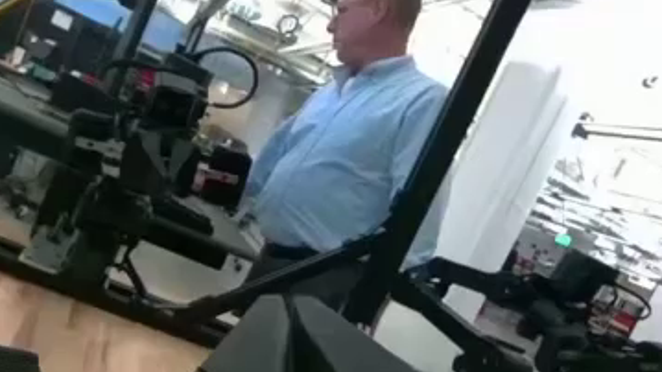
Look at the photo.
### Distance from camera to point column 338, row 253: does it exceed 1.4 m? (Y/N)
N.

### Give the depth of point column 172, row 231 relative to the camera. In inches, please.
Roughly 48.0 in.

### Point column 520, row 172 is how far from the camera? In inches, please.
Roughly 164.2 in from the viewpoint.

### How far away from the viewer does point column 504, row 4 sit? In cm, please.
I'd say 83.5 cm.

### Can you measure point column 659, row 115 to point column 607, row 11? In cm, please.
They're about 92.0 cm apart.

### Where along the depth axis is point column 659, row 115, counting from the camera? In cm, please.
I'd say 479.6 cm.

